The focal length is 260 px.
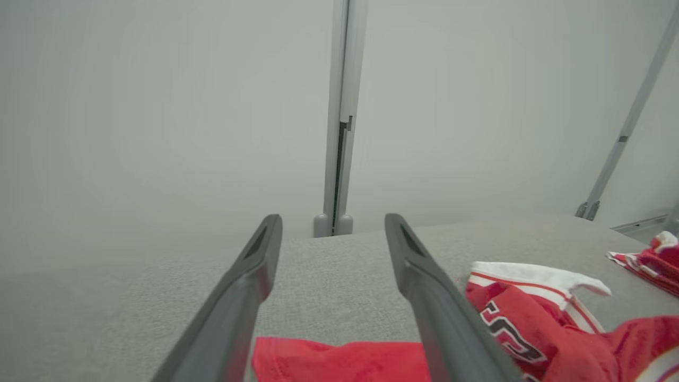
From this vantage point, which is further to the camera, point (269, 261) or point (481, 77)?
point (481, 77)

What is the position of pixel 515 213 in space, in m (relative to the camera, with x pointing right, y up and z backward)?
(0.615, -0.043, -0.907)

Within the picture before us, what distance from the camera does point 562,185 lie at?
910 millimetres

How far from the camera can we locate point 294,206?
69.1cm

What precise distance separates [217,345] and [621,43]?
1.189 metres

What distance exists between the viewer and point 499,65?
25.68 inches

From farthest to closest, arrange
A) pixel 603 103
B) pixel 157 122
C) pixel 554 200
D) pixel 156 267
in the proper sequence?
pixel 554 200 → pixel 603 103 → pixel 157 122 → pixel 156 267

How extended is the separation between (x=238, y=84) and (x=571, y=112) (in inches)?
37.54

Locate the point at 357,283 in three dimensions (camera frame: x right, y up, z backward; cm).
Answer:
(2.0, -9.5, -29.8)

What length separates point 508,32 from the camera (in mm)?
620

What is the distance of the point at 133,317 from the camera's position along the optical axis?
9.44 inches

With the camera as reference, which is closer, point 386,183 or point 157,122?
point 157,122

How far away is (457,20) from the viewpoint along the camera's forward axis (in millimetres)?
579

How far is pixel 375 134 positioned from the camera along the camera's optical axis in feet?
2.128

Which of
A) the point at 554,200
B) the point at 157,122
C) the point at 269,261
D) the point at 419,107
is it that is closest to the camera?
the point at 269,261

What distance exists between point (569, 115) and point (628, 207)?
0.672m

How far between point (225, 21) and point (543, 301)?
632 mm

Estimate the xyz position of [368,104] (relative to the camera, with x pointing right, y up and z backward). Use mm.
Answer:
(65, 227, -611)

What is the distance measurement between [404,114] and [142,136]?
1.921 feet

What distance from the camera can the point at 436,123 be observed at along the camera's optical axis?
67.8 centimetres

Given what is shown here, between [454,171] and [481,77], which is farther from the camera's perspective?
[454,171]

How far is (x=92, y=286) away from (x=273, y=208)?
0.417 metres

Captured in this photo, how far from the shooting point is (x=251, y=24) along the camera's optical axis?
0.494m
